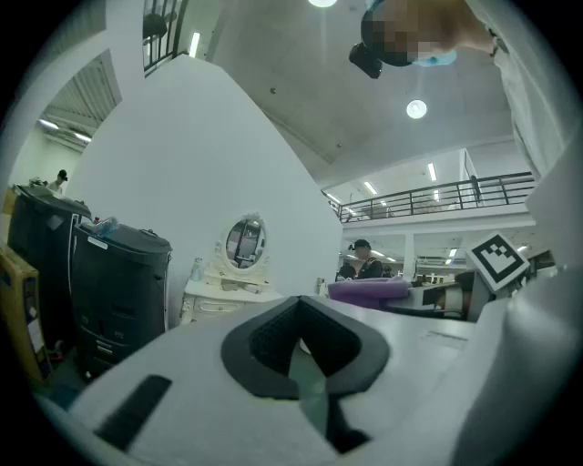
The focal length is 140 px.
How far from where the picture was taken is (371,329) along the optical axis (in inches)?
2.26

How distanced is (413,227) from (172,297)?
16.386ft

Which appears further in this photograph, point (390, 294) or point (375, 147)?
point (375, 147)

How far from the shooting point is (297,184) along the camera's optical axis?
2145 mm

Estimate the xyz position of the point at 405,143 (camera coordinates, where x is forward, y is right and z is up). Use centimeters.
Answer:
(344.5, 376.7, 299.8)

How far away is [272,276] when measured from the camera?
5.788 feet

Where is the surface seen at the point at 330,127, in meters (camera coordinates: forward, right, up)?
(4.321, 1.303, 3.843)

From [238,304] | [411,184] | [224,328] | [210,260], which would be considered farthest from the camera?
[411,184]

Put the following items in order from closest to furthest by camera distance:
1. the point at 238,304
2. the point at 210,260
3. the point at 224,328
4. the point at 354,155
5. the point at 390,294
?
1. the point at 224,328
2. the point at 390,294
3. the point at 238,304
4. the point at 210,260
5. the point at 354,155

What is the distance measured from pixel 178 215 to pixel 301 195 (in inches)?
66.73

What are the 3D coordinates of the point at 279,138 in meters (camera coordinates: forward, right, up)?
(1.989, -0.258, 1.509)

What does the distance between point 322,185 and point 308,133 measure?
89.12 inches

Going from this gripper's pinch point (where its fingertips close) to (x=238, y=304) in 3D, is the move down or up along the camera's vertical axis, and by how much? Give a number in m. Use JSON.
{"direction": "down", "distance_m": 0.583}

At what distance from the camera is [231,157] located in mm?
1510

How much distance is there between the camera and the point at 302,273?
2092 millimetres

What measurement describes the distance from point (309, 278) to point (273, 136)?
7.770 ft

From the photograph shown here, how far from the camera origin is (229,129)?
1.49m

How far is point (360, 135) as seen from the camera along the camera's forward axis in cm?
423.8

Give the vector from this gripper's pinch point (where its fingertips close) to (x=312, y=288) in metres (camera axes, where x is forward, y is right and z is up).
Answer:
(2.107, 0.294, -0.912)

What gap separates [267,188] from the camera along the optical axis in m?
1.80

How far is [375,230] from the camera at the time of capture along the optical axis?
3995mm

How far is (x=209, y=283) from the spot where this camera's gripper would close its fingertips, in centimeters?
147.2

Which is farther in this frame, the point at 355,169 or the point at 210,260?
the point at 355,169

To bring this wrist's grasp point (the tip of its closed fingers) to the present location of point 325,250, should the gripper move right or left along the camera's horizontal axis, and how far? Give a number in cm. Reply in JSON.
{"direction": "right", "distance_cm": 55.1}

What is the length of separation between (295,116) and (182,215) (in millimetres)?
5134

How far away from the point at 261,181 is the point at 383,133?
16.850 feet

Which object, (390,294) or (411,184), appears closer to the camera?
(390,294)
